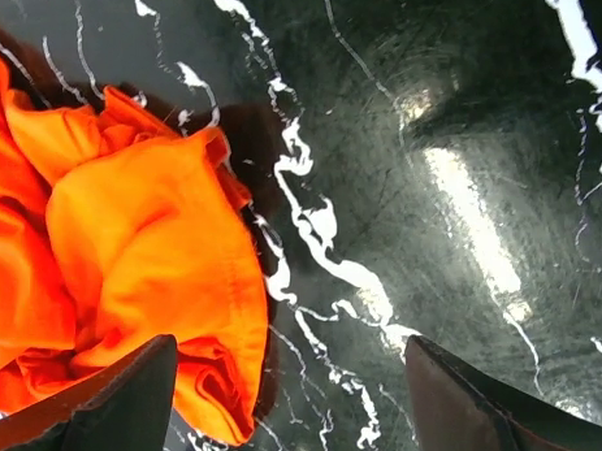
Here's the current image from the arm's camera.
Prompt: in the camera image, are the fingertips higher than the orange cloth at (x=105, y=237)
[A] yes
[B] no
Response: B

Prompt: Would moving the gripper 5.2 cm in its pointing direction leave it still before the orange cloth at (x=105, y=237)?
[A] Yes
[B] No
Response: A

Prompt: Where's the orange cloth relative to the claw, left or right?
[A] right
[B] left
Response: B

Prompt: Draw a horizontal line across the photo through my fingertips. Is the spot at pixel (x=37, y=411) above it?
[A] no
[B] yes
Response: A

